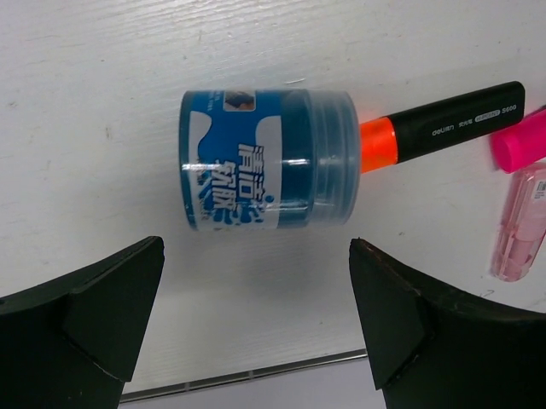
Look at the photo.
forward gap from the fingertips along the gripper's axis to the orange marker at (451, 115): 7 centimetres
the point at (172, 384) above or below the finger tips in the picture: below
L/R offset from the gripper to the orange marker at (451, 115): 10 centimetres to the right
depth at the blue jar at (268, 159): 13 centimetres
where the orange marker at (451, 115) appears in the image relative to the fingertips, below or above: above
